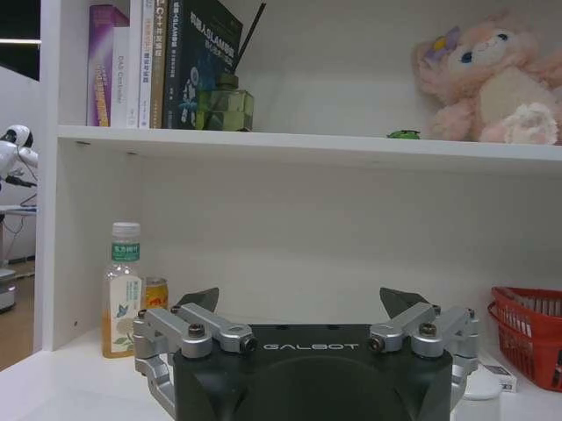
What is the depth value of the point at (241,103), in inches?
22.7 inches
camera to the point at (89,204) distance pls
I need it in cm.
58.6 centimeters
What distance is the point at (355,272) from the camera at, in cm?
69.6 centimeters
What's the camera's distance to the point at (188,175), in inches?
28.8 inches
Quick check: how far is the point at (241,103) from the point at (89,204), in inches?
12.2 inches
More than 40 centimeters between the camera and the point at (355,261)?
yes
